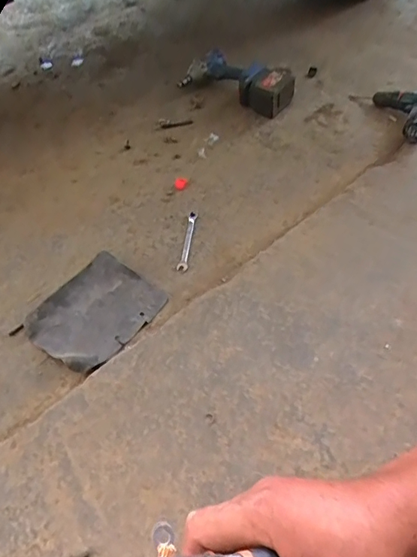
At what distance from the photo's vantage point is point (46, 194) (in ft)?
3.332

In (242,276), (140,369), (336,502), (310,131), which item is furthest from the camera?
(310,131)

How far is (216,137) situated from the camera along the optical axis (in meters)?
1.079

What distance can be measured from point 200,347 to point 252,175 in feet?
1.482

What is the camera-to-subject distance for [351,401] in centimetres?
66.9

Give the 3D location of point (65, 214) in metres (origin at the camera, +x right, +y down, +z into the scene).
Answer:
(-0.306, -0.137, 0.982)

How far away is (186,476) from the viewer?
24.80 inches

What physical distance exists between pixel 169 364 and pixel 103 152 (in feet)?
1.992

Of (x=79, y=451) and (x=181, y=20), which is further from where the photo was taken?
(x=181, y=20)

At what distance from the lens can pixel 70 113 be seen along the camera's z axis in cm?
119.7

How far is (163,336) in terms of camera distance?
0.768 metres

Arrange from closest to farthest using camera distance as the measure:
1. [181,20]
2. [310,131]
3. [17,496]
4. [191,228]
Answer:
[17,496], [191,228], [310,131], [181,20]

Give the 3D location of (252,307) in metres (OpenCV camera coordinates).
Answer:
(0.075, 0.049, 0.783)

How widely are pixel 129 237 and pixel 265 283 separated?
12.00 inches

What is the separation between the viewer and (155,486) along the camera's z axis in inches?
24.67

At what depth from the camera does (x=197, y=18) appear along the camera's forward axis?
144.8 centimetres

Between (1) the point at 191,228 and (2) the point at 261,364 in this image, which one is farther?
(1) the point at 191,228

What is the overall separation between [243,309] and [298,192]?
1.134ft

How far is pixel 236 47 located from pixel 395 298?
35.98 inches

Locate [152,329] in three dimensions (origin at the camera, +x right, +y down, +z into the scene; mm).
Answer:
(-97, 90, 803)

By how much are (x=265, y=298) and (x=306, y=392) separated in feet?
0.611

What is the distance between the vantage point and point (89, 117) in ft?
3.920

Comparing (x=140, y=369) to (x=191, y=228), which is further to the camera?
(x=191, y=228)
